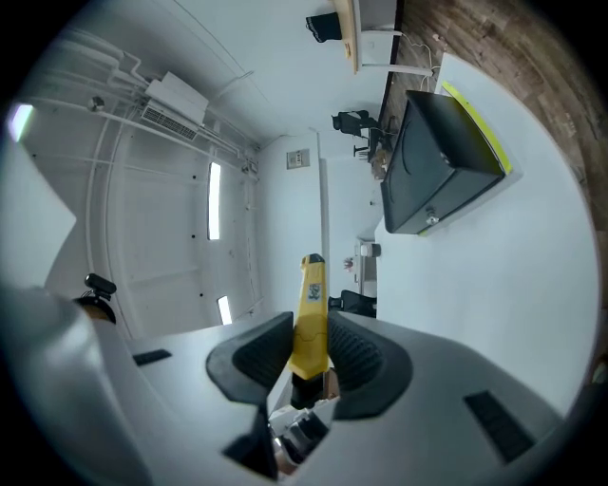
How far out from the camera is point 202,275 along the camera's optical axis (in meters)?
2.213

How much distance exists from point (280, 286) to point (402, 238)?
3.292m

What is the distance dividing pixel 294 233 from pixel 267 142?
2.456 m

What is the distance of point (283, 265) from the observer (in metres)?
3.298

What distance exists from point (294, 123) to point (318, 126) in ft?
1.713

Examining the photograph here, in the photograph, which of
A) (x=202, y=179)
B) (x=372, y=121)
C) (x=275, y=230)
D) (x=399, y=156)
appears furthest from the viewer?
(x=275, y=230)

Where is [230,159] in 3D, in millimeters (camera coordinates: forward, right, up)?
(2522, -1665, 1759)

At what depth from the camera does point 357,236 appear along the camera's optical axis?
293.3 cm

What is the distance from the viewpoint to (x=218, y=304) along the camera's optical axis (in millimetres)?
1939

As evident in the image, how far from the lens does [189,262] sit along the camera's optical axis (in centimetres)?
198.5

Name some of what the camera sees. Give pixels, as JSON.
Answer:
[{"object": "knife", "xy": [311, 319]}]

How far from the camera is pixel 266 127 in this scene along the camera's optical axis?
2550mm

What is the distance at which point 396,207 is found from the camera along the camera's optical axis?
26.2cm

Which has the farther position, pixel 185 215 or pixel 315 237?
pixel 315 237

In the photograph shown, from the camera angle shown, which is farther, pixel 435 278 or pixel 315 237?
pixel 315 237

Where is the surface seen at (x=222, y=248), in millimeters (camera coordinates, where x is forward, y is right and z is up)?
(2662, -1780, -94)

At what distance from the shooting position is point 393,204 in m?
0.279

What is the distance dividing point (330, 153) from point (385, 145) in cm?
115.5
